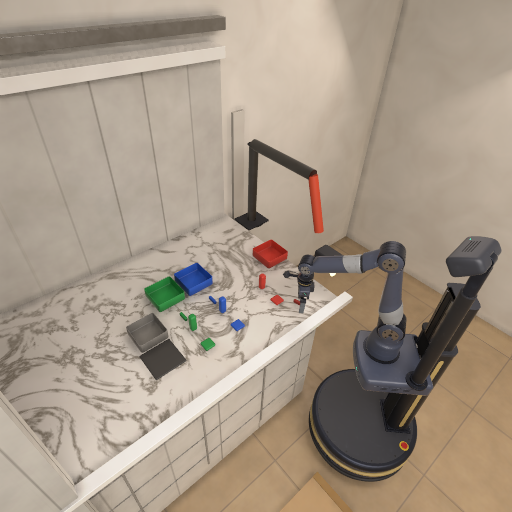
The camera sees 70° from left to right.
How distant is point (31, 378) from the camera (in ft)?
4.627

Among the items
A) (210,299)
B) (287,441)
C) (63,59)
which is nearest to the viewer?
(63,59)

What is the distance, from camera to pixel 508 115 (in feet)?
7.449

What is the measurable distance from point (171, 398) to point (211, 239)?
0.962m

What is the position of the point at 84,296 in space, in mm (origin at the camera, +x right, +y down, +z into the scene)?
(-811, 192, 1736)

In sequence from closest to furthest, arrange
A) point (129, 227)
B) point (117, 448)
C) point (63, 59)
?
1. point (117, 448)
2. point (63, 59)
3. point (129, 227)

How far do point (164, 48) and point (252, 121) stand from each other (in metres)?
0.685

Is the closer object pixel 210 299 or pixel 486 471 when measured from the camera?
pixel 210 299

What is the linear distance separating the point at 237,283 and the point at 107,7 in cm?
125.2

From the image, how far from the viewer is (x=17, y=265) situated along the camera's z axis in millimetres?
1576

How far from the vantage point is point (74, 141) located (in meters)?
1.467

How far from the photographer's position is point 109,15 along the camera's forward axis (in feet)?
4.568

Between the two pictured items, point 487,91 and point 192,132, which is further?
point 487,91

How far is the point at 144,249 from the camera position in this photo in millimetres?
1993

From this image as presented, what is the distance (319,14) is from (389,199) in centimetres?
162.7

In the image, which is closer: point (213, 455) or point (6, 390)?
point (6, 390)

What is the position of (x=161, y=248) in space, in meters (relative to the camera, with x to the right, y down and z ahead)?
(-0.520, -0.041, 2.021)

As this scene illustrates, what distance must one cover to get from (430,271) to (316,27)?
6.991ft

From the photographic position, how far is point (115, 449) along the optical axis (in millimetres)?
1226

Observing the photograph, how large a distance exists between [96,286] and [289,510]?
4.967ft

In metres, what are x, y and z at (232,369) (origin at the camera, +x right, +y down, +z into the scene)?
(-0.094, 0.454, 1.469)

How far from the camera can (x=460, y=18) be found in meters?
2.255

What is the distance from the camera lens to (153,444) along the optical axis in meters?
1.214
